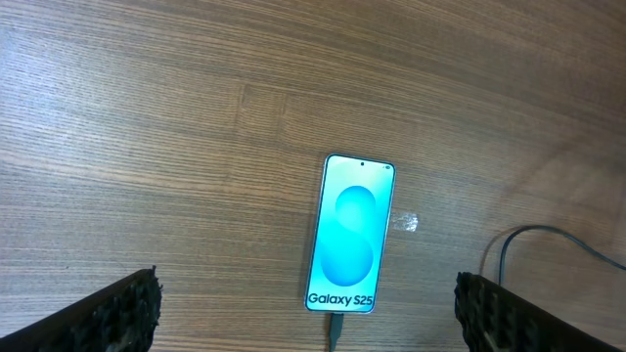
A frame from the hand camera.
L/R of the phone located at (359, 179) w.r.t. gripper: right
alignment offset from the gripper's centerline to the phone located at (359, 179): 43 mm right, then 60 mm down
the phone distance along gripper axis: 193 mm
